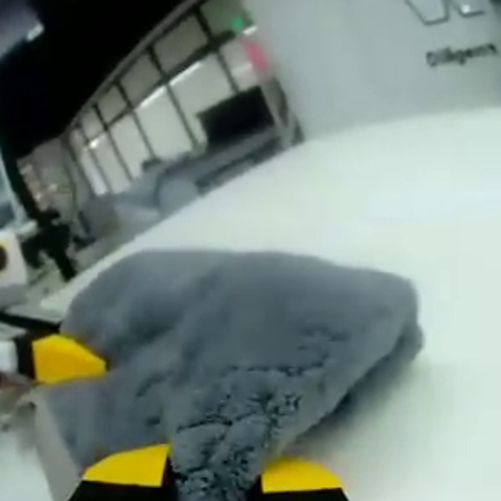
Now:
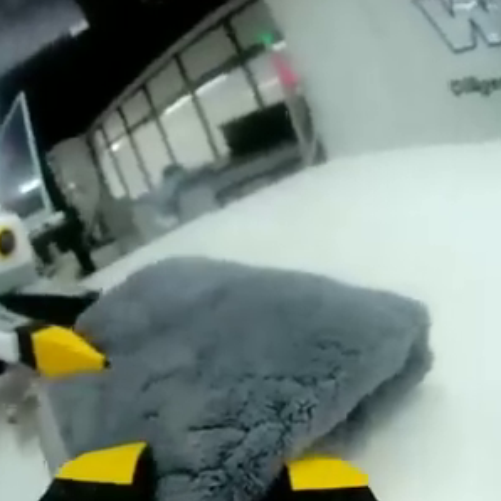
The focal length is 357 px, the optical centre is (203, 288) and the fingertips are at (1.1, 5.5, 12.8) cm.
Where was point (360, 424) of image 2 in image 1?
[351, 411]
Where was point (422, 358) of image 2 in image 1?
[413, 338]
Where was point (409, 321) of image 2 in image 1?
[397, 300]
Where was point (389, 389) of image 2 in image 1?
[379, 372]
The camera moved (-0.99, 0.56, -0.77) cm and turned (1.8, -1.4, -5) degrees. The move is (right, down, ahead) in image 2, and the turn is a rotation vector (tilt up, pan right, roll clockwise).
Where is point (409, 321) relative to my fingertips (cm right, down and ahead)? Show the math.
In image 1: (397, 300)
Lens distortion: too large to triangulate
Depth by eye ~ 13.3 cm
Right of the camera ~ 8.7 cm
Down from the camera ~ 1.4 cm
Offset = (right, down, depth) - fingertips = (8.7, 1.4, 13.3) - (1.1, 5.5, 12.8) = (7.6, -4.1, 0.5) cm
Would the fingertips close on that exact spot? no
